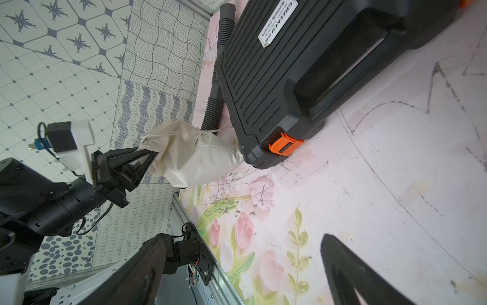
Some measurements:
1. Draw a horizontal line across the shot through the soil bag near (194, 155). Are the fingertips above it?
No.
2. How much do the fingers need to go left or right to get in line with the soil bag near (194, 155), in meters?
Probably 0.103 m to the left.
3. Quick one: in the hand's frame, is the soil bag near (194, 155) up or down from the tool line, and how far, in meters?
Go 0.088 m down.
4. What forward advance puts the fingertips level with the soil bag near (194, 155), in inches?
Roughly 10.2 in.
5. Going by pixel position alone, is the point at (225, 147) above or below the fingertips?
In the photo, the point at (225, 147) is above the fingertips.
